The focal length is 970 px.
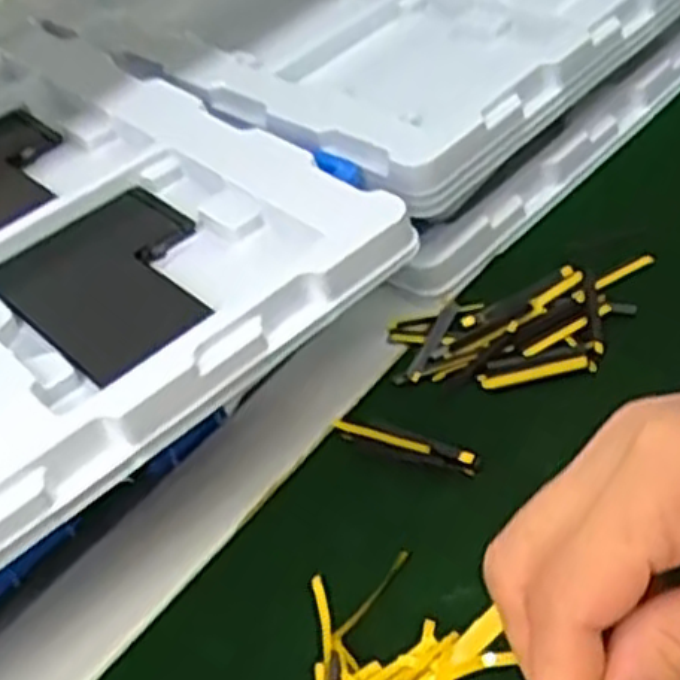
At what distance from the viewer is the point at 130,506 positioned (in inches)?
13.75

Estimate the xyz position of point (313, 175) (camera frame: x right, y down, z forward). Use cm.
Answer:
(-0.9, -5.8, 34.3)

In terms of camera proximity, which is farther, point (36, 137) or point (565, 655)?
point (36, 137)

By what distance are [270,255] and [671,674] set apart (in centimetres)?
17.9

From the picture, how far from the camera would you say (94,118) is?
40.8cm

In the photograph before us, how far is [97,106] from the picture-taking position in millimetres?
412

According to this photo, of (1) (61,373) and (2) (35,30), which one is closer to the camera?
(1) (61,373)

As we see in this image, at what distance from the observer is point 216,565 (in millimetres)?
331

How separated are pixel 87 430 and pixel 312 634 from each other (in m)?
0.09

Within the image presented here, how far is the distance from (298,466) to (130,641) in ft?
0.27

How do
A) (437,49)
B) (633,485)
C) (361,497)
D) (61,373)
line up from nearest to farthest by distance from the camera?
1. (633,485)
2. (61,373)
3. (361,497)
4. (437,49)

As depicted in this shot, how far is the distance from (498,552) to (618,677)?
3.9 centimetres

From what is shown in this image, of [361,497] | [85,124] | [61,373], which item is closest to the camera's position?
[61,373]

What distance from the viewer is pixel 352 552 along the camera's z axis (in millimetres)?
319

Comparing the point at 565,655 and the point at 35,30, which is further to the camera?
the point at 35,30

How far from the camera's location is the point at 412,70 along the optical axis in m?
0.44

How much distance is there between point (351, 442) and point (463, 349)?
0.06 m

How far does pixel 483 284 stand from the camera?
1.313 ft

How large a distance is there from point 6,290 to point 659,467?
0.23 meters

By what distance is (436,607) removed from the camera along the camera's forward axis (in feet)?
0.98

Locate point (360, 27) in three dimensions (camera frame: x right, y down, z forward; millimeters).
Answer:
(10, -155, 477)

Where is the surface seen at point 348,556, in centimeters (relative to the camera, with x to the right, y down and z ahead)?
(0.3, 7.0, 31.8)

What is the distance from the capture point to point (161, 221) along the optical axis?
0.35 m
